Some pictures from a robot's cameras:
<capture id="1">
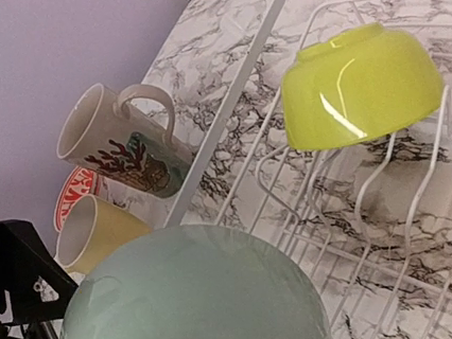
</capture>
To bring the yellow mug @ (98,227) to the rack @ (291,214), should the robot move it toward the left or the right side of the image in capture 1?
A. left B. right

B

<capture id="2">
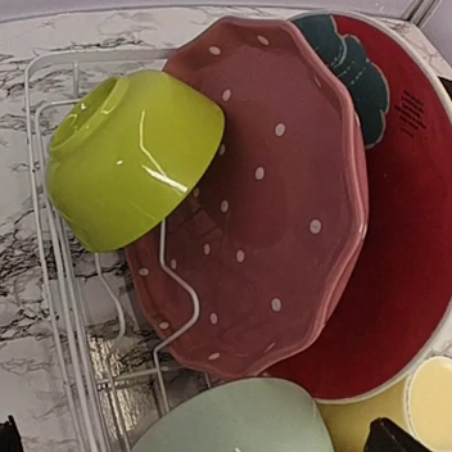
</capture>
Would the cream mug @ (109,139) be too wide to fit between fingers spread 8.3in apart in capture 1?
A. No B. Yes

A

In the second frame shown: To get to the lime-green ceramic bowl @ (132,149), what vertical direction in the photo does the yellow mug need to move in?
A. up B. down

A

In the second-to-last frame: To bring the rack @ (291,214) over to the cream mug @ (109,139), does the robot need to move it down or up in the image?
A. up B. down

A

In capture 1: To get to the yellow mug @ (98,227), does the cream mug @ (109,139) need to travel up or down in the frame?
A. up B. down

B

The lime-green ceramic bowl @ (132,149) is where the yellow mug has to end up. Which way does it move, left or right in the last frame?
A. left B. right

A

